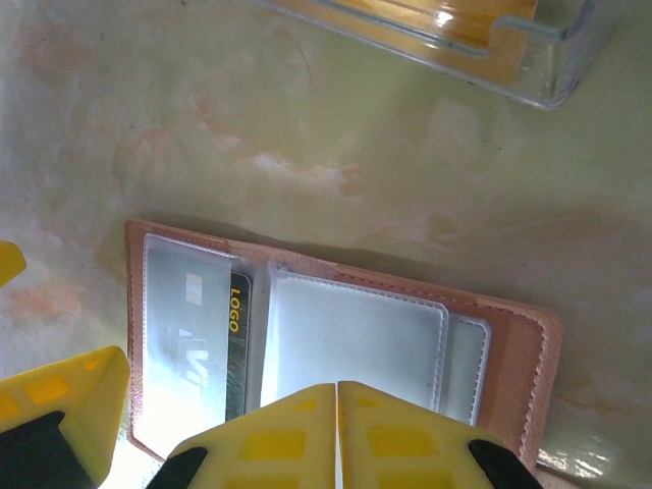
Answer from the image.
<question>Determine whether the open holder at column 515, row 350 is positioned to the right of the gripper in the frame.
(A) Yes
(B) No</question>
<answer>(A)</answer>
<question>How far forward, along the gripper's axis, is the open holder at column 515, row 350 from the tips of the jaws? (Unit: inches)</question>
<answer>0.3 inches.</answer>
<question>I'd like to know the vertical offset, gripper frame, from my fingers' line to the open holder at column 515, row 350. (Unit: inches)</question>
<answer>0.3 inches up.</answer>
